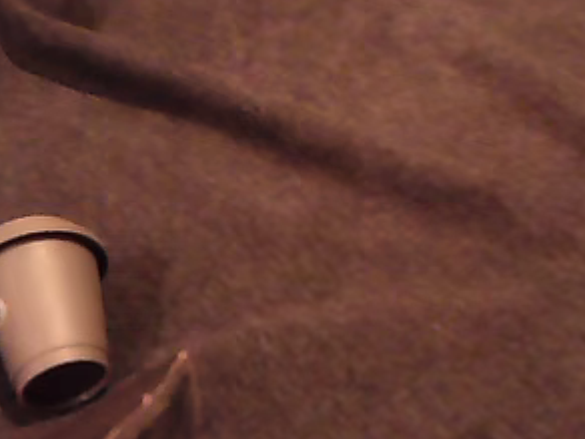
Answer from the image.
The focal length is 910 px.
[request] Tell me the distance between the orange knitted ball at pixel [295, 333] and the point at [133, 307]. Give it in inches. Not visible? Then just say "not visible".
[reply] not visible
[request] Find a capsule and give the pixel. Not visible? Then just say "not visible".
[reply] [43, 309]
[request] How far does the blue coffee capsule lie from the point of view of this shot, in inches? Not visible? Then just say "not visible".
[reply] not visible
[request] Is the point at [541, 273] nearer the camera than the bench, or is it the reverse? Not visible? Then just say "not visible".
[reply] not visible
[request] Need to know if the point at [503, 147] is further from the camera than the point at [421, 341]. Answer yes or no.
[reply] yes
